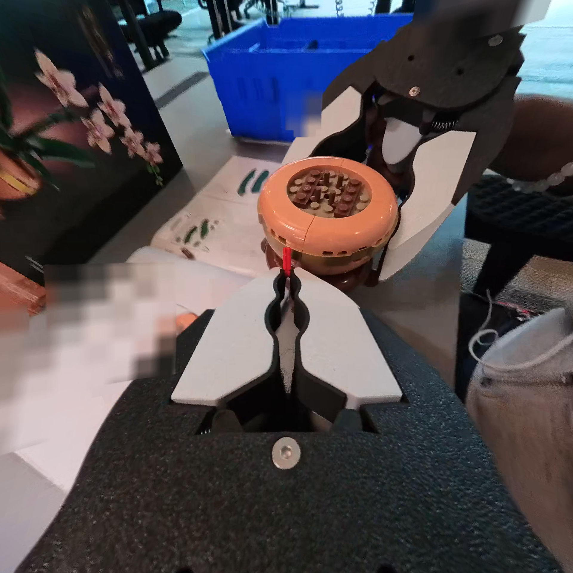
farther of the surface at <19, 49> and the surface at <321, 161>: the surface at <19, 49>
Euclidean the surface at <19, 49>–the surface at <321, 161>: 10 in
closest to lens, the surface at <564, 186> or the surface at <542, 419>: the surface at <542, 419>
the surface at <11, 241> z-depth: 8 in
